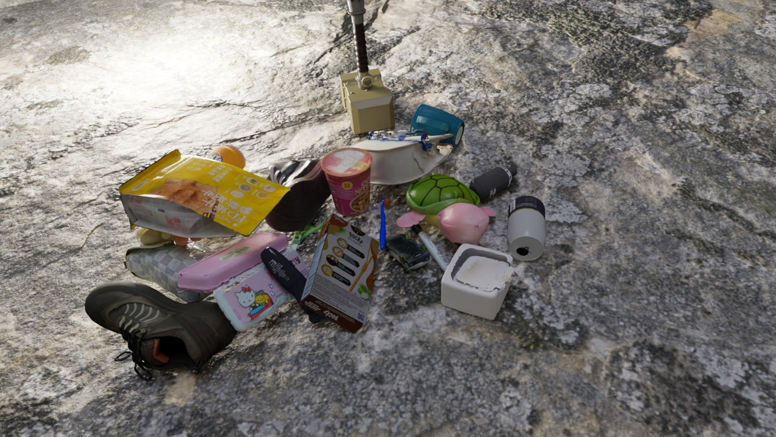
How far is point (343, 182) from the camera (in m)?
1.026
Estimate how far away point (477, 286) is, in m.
0.849
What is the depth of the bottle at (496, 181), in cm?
109.9
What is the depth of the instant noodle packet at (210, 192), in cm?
92.3
